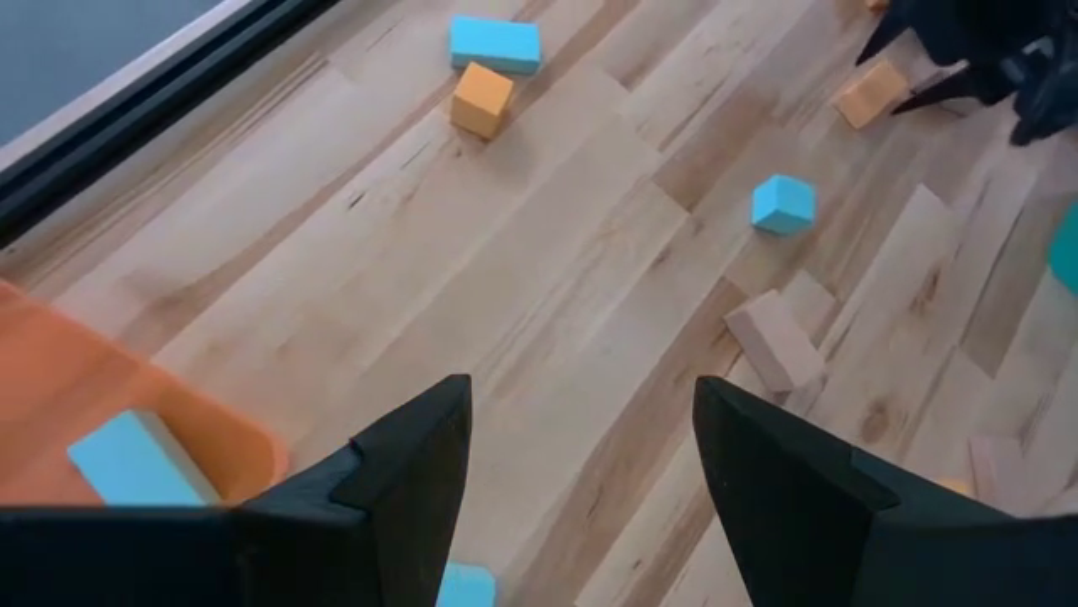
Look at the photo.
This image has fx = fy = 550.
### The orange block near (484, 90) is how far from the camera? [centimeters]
Around 34.3cm.

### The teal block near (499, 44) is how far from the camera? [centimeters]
Around 37.0cm.

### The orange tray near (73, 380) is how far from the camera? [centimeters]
Around 28.3cm.

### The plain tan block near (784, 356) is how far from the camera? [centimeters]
Around 35.2cm.

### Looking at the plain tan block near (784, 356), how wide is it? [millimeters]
Just about 40mm.

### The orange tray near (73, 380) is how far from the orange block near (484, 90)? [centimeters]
~27.9cm

